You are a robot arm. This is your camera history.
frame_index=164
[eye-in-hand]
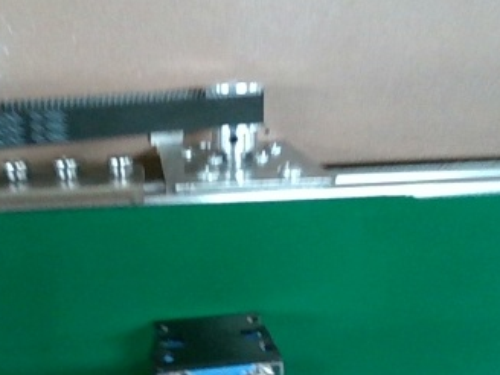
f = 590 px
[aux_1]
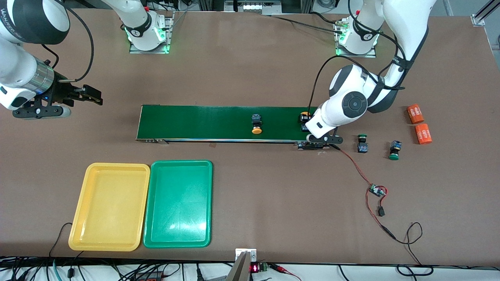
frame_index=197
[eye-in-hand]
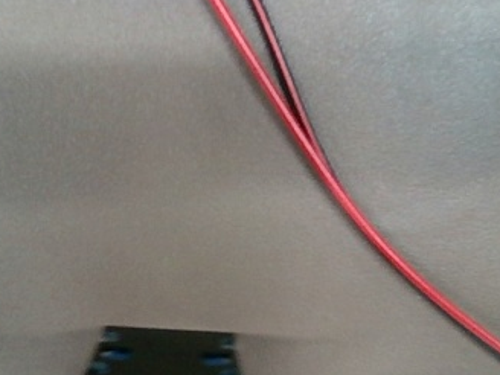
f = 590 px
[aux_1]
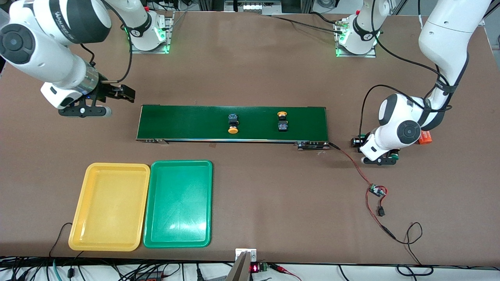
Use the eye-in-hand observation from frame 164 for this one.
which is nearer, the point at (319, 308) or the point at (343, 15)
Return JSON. {"answer": "point at (319, 308)"}
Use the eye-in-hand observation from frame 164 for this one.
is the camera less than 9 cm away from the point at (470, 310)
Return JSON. {"answer": false}
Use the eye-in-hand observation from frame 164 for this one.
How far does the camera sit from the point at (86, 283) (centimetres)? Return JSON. {"answer_cm": 16.3}
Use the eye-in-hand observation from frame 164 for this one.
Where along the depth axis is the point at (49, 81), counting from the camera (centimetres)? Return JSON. {"answer_cm": 21.2}
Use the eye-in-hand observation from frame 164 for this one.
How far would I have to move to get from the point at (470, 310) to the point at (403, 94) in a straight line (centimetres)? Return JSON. {"answer_cm": 9.3}
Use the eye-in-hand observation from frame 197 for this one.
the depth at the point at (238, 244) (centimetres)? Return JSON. {"answer_cm": 13.6}
